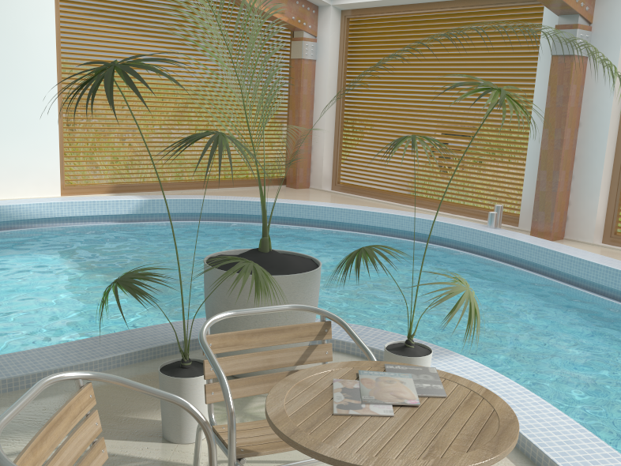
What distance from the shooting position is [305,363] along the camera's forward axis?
2781 millimetres

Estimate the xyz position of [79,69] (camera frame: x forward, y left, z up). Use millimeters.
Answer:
(10299, 3348, 2372)

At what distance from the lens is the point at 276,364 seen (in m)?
2.73

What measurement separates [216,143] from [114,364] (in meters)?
1.78

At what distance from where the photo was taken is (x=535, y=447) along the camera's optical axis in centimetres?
310

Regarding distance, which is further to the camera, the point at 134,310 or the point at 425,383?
the point at 134,310

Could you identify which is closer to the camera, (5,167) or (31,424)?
(31,424)

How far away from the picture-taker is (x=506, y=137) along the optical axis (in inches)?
385

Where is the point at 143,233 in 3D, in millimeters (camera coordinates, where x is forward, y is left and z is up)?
(9091, 2159, -8)

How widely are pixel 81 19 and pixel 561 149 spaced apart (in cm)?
686

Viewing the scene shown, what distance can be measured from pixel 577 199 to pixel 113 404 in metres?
6.71

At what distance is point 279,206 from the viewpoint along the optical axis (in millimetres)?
10085

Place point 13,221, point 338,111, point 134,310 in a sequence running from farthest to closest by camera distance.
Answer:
point 338,111 → point 13,221 → point 134,310

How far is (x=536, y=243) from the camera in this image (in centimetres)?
791

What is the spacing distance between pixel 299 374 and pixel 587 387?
323cm

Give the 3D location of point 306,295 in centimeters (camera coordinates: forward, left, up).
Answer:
(376, 2, -33)

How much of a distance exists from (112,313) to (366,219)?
4.72 m

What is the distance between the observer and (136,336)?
4.28 m

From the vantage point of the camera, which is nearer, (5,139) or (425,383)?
(425,383)

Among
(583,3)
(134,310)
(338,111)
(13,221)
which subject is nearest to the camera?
(134,310)

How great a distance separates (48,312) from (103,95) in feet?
18.6

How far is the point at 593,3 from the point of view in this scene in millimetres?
8172

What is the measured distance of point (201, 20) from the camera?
324cm
